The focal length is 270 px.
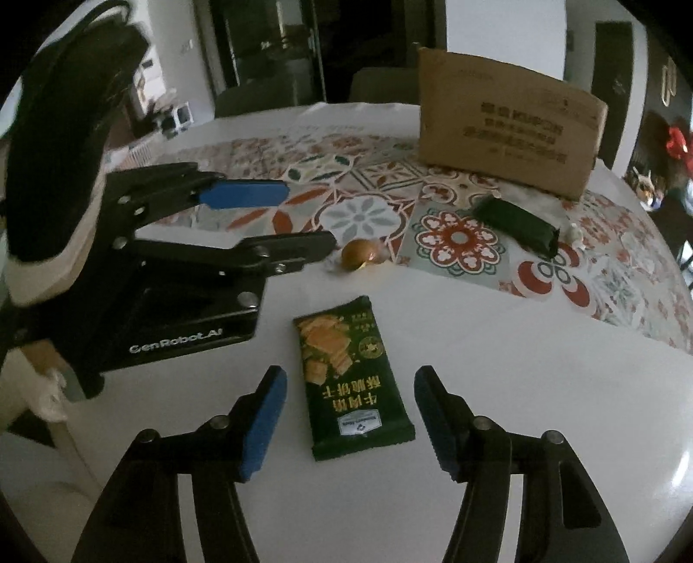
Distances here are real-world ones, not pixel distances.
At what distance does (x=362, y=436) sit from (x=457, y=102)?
0.315 metres

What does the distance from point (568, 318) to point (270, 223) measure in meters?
0.273

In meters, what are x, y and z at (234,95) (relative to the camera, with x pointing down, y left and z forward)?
(-0.727, 0.418, 0.681)

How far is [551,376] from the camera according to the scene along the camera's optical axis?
12.9 cm

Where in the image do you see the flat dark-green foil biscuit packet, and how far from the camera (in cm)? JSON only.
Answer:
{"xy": [349, 377], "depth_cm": 13.4}

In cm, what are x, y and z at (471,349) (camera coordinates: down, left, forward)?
(3.1, -7.3, 14.9)

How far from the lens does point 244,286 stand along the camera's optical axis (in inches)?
3.77

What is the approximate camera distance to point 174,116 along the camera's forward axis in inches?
51.55

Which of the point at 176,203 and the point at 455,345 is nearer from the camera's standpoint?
the point at 176,203

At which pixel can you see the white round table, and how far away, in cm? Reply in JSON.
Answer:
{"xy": [498, 368], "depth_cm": 13.9}

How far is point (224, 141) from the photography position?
0.488 m

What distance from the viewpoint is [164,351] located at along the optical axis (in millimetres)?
73

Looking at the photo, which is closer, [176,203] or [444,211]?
[176,203]

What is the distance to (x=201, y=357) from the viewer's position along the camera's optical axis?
0.159 metres

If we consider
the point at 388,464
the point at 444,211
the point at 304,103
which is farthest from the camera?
the point at 304,103

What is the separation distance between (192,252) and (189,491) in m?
0.136

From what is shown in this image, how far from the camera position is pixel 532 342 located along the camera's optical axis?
14.6cm

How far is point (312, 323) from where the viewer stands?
15.7cm

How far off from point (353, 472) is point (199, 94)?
2.294 m
